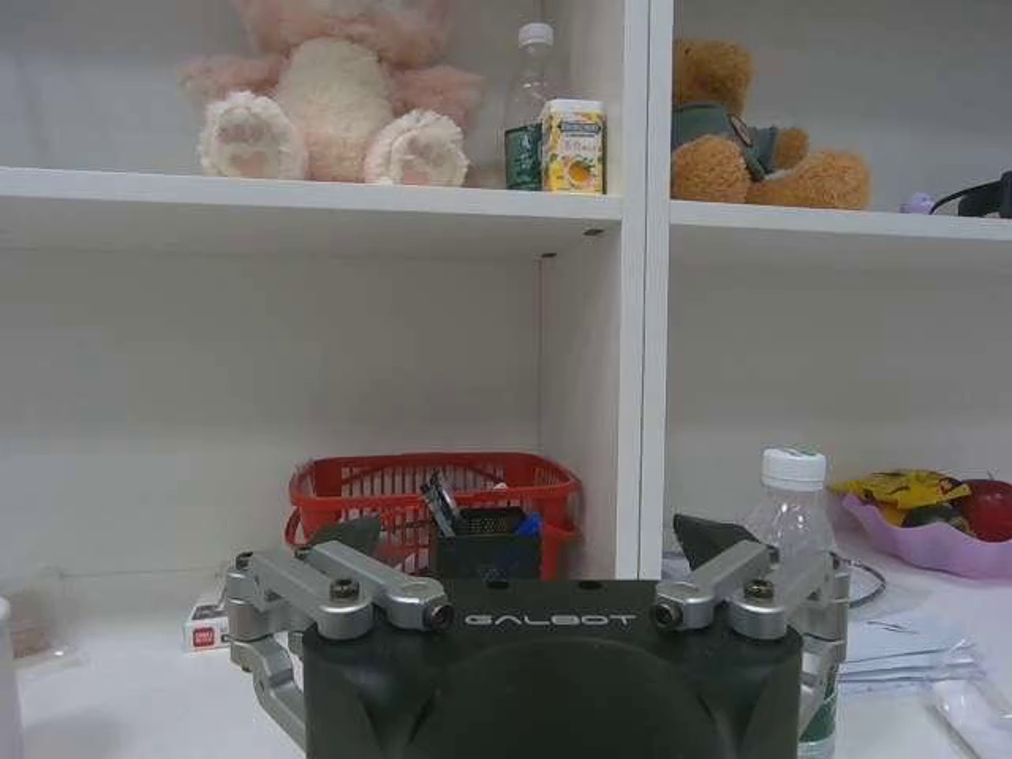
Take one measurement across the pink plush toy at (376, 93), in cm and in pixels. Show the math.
Physical span ≈ 24.2 cm
Endpoints: (188, 93), (479, 93)
Apparent span = 479 − 188 = 291 px
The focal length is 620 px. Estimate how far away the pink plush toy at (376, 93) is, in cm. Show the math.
Depth = focal length × physical span / apparent span = 620 × 24.2 / 291 = 51.6 cm
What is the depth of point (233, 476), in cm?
64.8
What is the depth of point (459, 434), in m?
0.690
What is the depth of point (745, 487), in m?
0.769
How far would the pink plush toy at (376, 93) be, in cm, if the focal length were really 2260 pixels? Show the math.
Depth = focal length × physical span / apparent span = 2260 × 24.2 / 291 = 187.9 cm
